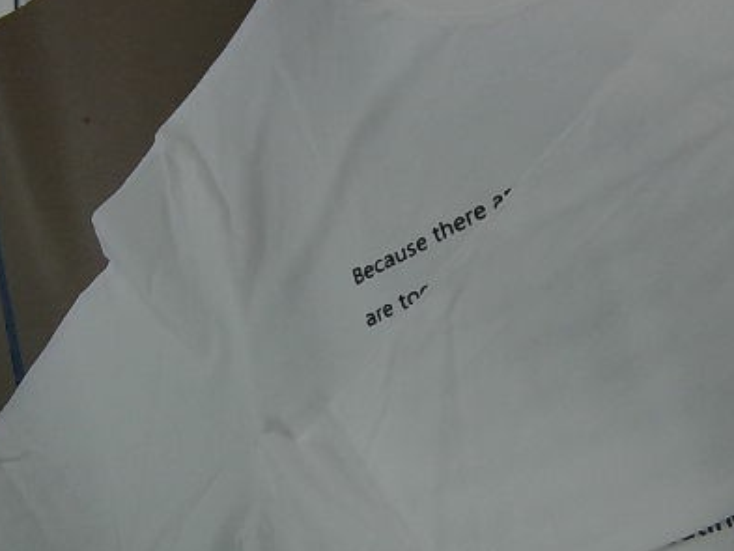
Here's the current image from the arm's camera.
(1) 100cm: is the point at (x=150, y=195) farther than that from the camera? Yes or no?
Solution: No
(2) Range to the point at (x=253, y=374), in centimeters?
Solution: Looks like 47.1cm.
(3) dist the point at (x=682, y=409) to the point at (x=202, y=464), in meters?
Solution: Around 0.268m.
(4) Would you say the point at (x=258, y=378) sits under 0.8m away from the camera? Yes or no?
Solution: Yes
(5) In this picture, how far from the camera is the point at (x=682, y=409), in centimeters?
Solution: Roughly 33.9cm.
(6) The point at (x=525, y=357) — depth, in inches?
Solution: 15.0in from the camera.
